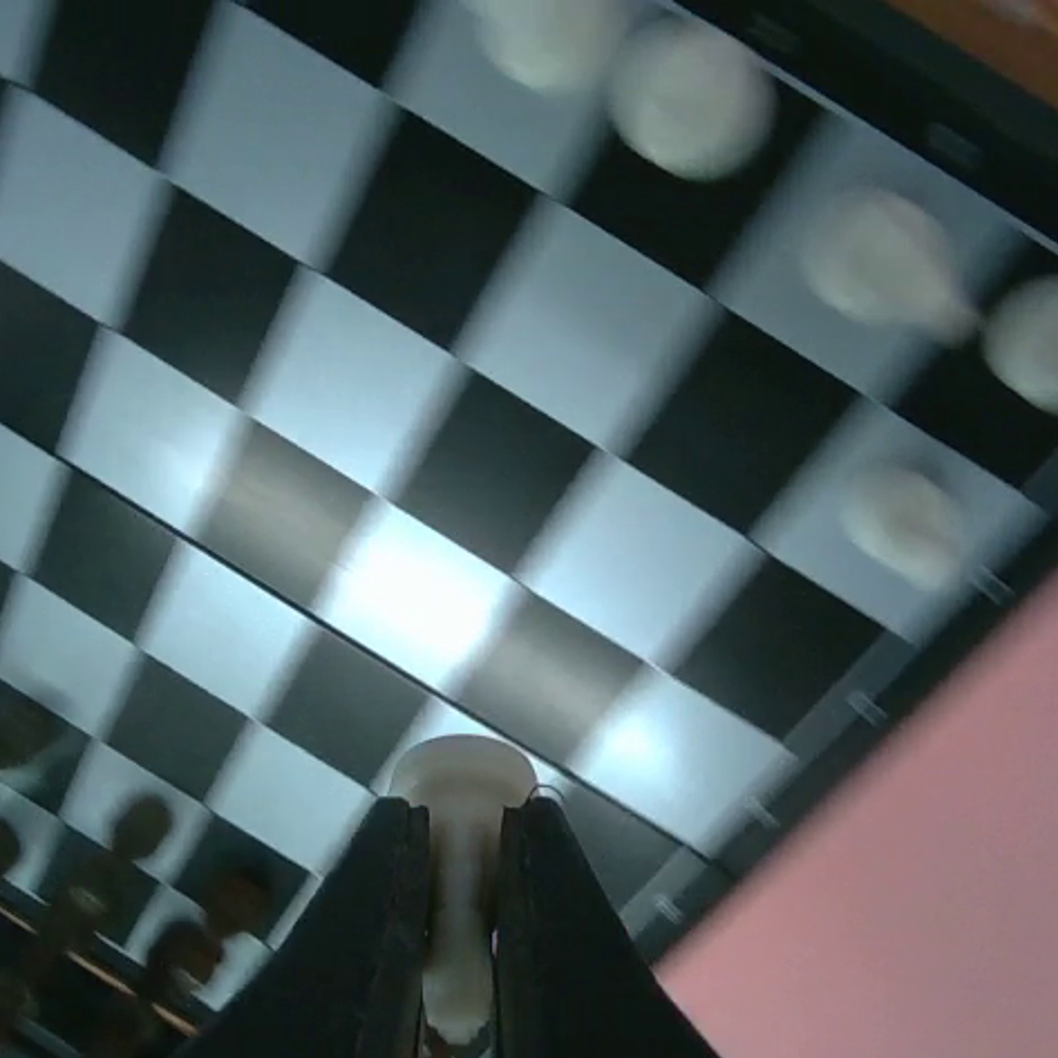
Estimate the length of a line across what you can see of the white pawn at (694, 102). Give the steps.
Physical size ≈ 2.6 cm
Opposite edges: (618, 64), (766, 138)
Size in pixels = √((766 - 618)² + (138 - 64)²) = 165 px
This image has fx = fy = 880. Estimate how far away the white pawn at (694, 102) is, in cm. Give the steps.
Distance from the camera = focal length × physical size / size in pixels = 880 × 2.6 / 165 = 13.9 cm
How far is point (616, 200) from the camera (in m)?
0.142
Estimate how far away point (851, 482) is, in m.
0.150
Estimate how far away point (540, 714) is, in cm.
18.1
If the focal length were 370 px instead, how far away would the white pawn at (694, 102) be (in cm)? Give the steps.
Distance from the camera = focal length × physical size / size in pixels = 370 × 2.6 / 165 = 5.8 cm
